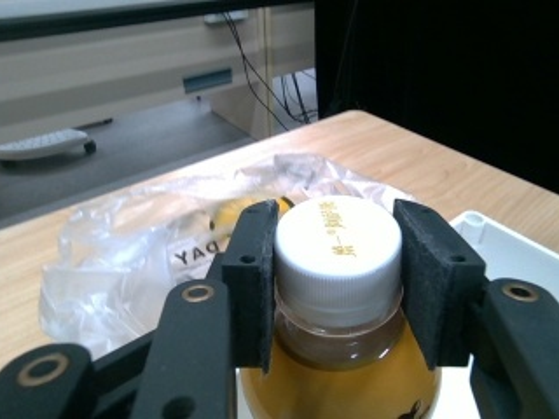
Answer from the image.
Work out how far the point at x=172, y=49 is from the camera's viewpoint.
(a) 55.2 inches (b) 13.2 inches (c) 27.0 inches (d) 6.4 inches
a
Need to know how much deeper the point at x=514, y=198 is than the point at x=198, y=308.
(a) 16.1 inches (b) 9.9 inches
a
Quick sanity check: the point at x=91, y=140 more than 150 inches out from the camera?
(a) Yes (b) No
b
